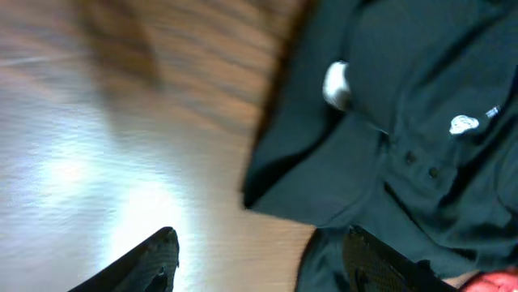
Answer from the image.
how do i move the hand so it points straight at the shirt located at <405, 96>, left/right and up/down
Right by 11.5 cm and up by 1.6 cm

How far forward until the jaws are level with the shirt located at <405, 96>?
13.5 cm

